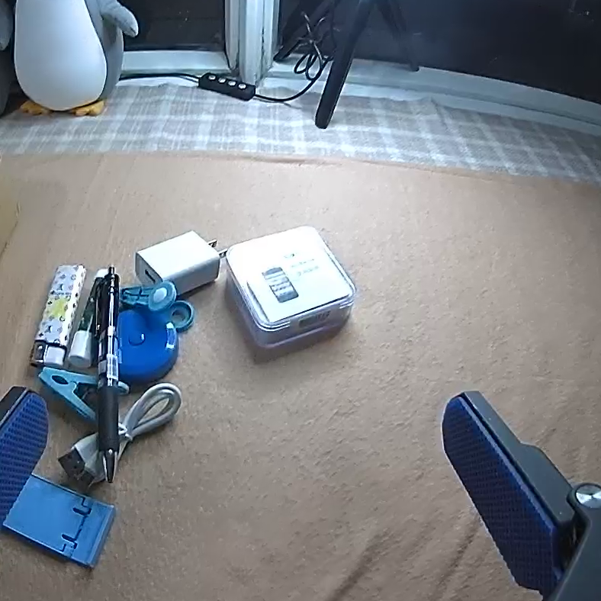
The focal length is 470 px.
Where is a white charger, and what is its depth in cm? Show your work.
Location: (179, 261)
Opposite edges: (138, 281), (218, 251)
Apparent size = sqrt((218 - 138)**2 + (281 - 251)**2) = 85 px
Real size ~ 5.8 cm
Depth = focal length * real size / apparent size = 470 * 5.8 / 85 = 32.1 cm
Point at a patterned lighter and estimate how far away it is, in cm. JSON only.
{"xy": [59, 315], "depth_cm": 29.3}
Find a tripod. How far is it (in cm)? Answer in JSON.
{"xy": [351, 39], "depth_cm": 42.9}
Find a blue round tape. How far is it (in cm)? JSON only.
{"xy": [145, 342], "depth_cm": 27.8}
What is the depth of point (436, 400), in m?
0.27
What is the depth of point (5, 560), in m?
0.19
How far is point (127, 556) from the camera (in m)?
0.20
